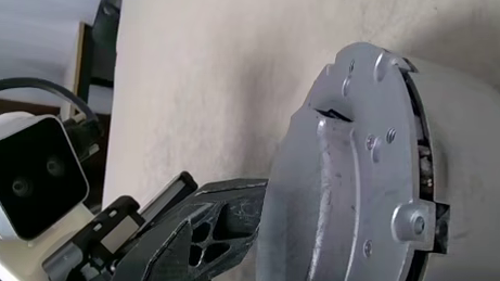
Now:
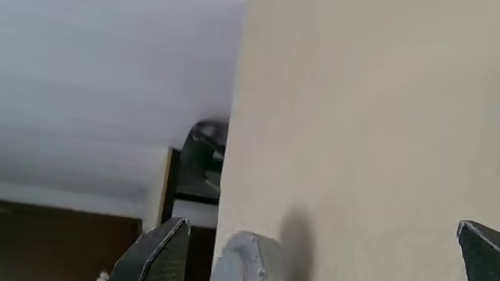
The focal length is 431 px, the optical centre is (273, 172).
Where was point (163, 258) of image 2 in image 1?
on the gripper
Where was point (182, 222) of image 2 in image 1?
on the gripper
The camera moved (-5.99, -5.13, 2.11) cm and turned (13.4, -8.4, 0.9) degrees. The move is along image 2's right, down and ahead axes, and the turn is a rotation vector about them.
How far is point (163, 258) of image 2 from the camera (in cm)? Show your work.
Match in image 1: it moves with the camera, so can't triangulate
Depth ≈ 8.6 cm
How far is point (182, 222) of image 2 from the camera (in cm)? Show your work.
Match in image 1: it moves with the camera, so can't triangulate
Depth ≈ 10.1 cm
